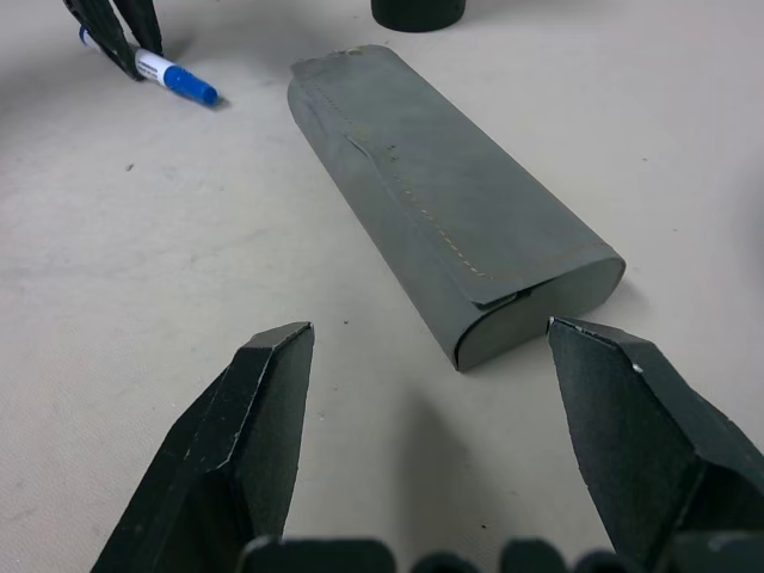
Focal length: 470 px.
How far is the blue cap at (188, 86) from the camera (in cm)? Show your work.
Real size ~ 3.3 cm
Opposite edges: (164, 72), (215, 101)
Apparent size = sqrt((215 - 164)**2 + (101 - 72)**2) = 59 px
Depth = focal length * real size / apparent size = 470 * 3.3 / 59 = 26.3 cm
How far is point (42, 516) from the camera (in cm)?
12.7
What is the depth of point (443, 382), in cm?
14.3
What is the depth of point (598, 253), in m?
0.13
